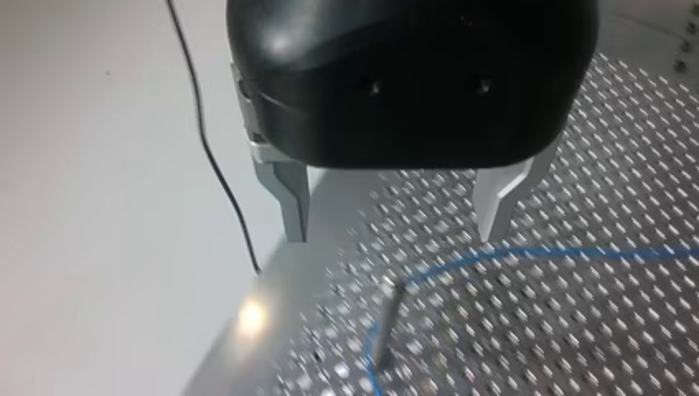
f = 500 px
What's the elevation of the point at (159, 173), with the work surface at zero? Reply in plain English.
Its height is 0 mm.

